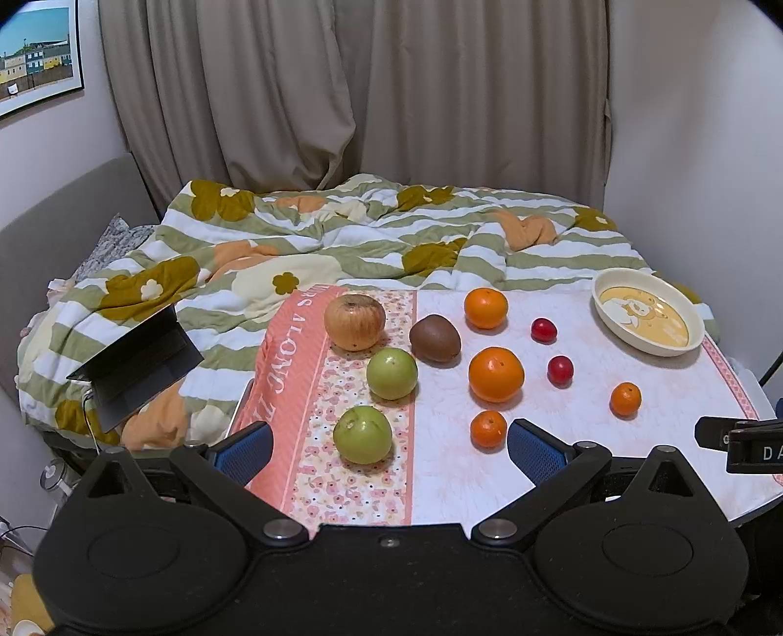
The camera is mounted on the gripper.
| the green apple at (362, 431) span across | 53 mm |
